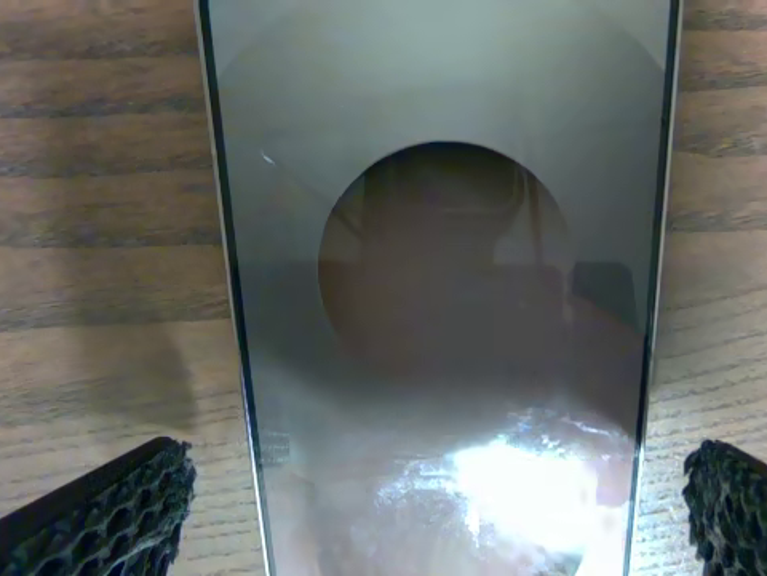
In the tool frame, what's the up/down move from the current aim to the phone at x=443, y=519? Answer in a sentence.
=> From the hand camera's perspective, the phone at x=443, y=519 is offset from the gripper centerline by 21 mm down.
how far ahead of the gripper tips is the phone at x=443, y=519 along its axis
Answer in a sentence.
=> The phone at x=443, y=519 lies ahead of the gripper tips, along the gripper axis, by 7 mm.
